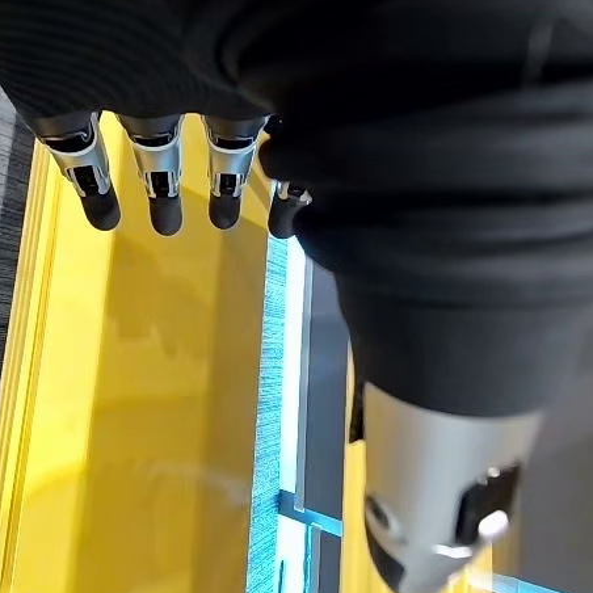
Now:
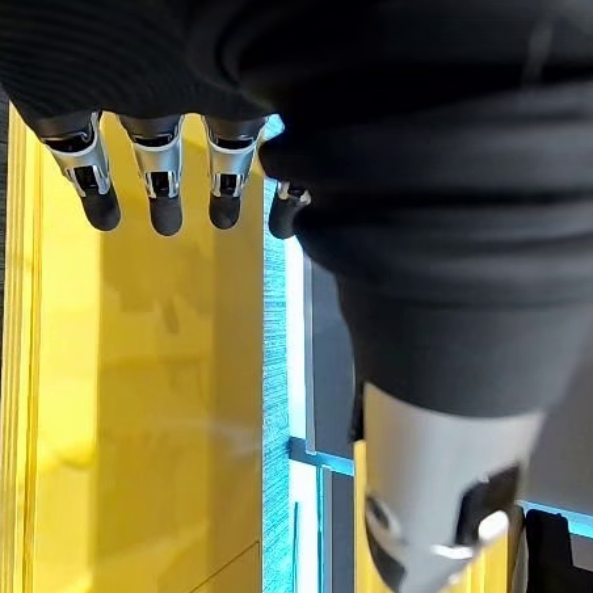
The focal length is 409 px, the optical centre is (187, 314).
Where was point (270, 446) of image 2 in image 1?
[260, 499]
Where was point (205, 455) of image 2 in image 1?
[193, 507]
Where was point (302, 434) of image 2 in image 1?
[292, 489]
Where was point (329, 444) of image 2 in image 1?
[319, 500]
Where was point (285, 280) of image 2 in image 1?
[283, 329]
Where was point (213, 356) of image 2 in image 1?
[207, 404]
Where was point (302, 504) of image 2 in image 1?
[288, 563]
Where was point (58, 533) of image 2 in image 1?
[37, 583]
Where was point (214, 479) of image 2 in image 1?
[200, 533]
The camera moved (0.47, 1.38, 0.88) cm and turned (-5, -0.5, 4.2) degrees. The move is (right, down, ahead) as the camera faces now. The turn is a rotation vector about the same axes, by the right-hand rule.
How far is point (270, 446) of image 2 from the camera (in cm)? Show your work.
Same point in image 1: (260, 499)
Lens distortion: small
Without the rotation = (260, 499) rotated by (5, 0.5, -4.2) degrees = (273, 452)
Disparity in y = 452 - 446 = 6 px, too small to triangulate
Depth by eye ≈ 92.5 cm
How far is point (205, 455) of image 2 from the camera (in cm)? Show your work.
Same point in image 1: (193, 507)
Lens distortion: small
Without the rotation = (193, 507) rotated by (5, 0.5, -4.2) degrees = (209, 464)
Disparity in y = 464 - 455 = 9 px, too small to triangulate
Depth by eye ≈ 53.0 cm
